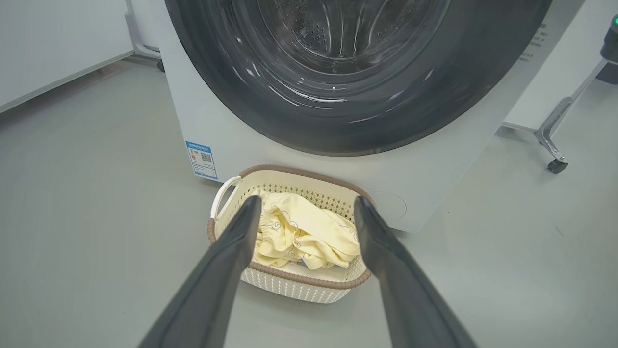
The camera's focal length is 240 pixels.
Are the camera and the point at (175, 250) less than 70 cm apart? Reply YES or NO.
YES
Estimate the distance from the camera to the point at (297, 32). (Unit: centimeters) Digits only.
39.0
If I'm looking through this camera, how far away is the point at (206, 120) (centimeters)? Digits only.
49.1
